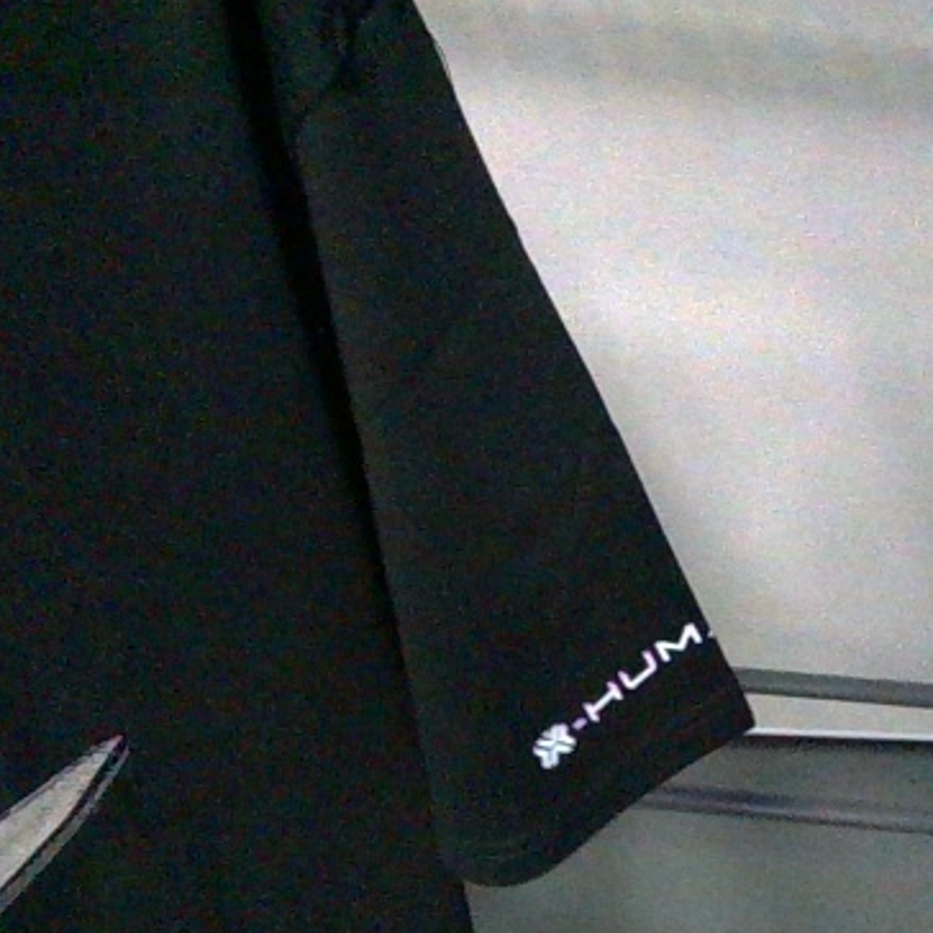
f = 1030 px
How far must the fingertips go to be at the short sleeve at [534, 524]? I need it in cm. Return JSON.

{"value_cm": 18.0}

